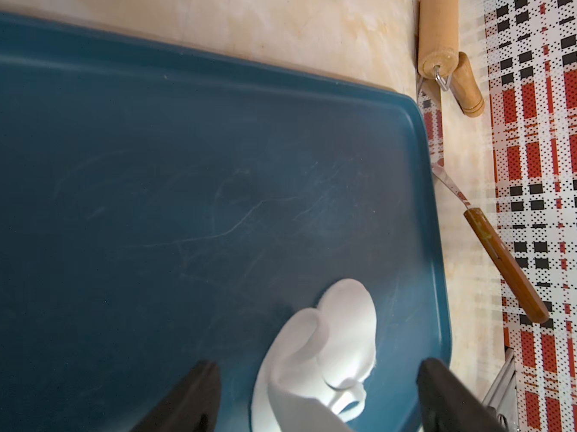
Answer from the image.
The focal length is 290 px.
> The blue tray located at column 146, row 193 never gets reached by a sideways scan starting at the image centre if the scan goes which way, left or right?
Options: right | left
right
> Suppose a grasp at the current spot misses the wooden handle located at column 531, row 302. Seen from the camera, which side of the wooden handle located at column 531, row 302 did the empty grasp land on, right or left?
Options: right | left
left
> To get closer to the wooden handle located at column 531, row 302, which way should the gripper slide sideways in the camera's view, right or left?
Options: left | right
right
